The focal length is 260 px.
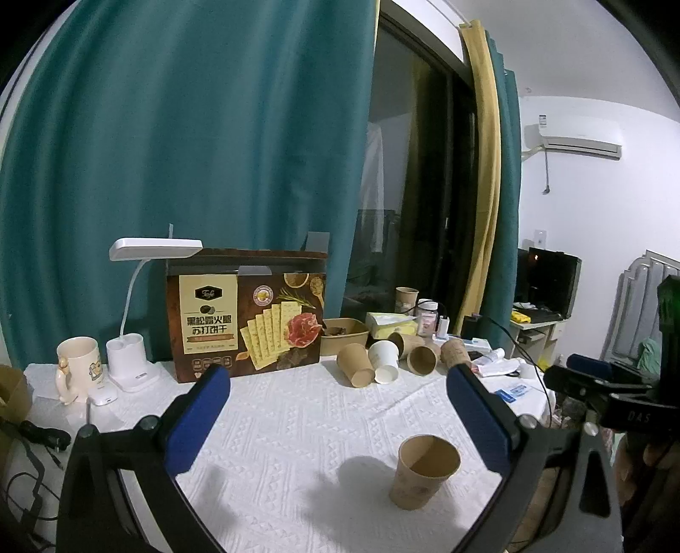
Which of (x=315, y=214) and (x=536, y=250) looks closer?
(x=315, y=214)

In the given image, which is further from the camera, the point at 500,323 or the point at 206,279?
the point at 500,323

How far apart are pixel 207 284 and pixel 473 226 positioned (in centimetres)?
117.1

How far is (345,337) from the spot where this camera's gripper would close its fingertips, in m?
0.52

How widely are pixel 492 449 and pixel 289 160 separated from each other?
2.160 ft

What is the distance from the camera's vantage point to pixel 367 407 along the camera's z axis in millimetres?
450

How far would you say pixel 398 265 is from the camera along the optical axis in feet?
4.84

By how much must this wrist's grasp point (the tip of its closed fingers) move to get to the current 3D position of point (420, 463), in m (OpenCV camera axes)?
(0.108, 0.189, 0.140)

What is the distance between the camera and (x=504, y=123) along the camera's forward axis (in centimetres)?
96.5

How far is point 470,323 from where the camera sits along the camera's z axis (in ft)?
2.37

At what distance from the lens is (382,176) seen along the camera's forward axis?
151.8 centimetres

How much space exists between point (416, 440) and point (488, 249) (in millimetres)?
1102

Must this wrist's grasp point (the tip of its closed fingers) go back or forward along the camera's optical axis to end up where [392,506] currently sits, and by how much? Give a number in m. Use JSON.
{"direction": "forward", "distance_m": 0.105}

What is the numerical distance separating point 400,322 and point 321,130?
1.762ft

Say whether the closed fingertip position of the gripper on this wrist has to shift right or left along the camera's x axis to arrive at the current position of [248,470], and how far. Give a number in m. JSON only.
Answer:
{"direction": "left", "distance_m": 0.117}

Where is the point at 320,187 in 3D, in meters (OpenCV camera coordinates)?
(-0.041, -0.253, 0.610)

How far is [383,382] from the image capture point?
1.759 ft

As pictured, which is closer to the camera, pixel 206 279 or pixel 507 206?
pixel 206 279

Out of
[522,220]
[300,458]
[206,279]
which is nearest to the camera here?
[300,458]

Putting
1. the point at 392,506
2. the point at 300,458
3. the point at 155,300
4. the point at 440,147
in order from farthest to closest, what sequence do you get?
the point at 440,147
the point at 155,300
the point at 300,458
the point at 392,506

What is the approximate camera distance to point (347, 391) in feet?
1.64

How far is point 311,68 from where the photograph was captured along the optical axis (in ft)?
1.65

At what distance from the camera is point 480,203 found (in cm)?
104.3

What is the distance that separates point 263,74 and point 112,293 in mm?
609

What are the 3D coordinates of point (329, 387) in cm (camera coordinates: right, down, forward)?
(-1.4, 19.9, 50.8)

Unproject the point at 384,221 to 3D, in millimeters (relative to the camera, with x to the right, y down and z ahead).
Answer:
(291, -418, 1540)
